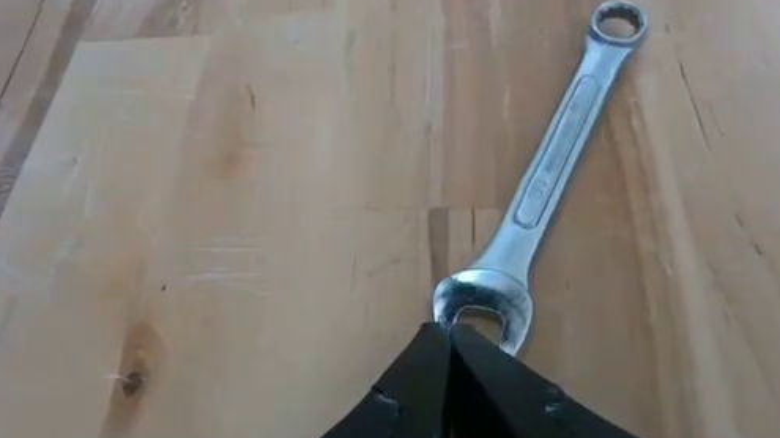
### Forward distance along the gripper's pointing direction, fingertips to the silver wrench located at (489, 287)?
1.2cm

